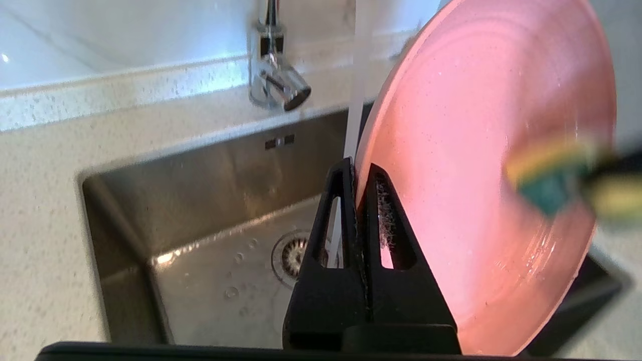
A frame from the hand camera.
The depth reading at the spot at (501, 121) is 173 mm.
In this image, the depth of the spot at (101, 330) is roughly 265 mm.
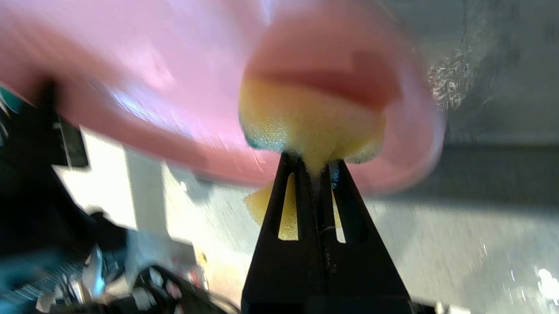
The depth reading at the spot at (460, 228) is 261 mm.
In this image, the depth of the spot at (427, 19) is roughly 404 mm.
